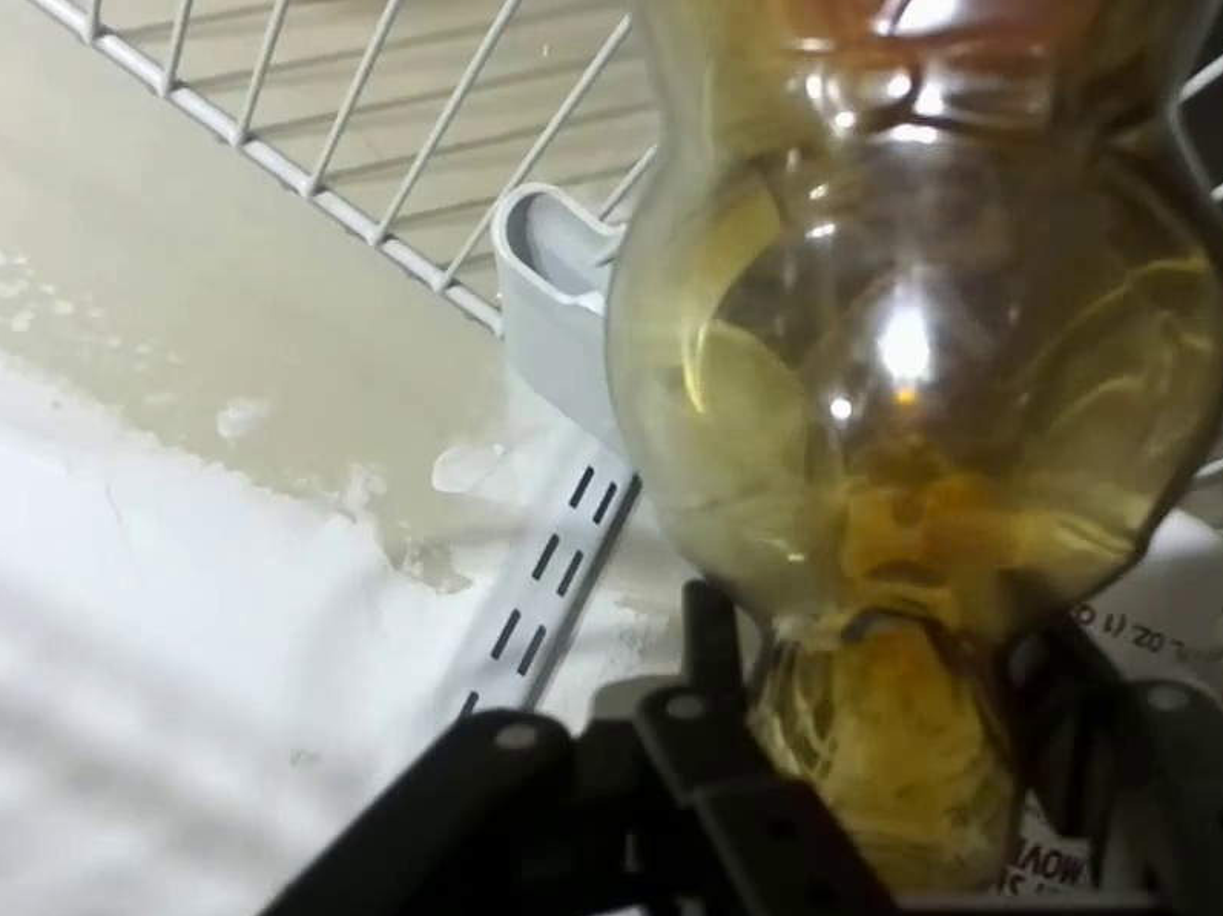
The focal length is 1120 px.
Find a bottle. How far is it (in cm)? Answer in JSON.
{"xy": [926, 306], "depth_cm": 13.1}
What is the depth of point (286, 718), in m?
0.339
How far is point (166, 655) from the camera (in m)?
0.330
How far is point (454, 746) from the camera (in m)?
0.117
